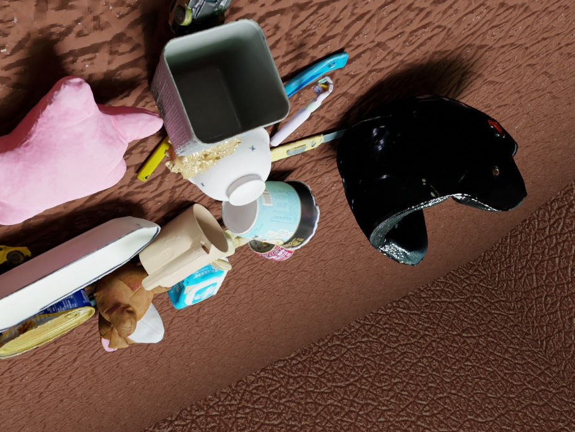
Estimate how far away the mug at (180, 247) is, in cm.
82.7
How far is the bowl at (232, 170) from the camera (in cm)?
74.0
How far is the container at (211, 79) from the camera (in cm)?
52.9
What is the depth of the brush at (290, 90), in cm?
66.2
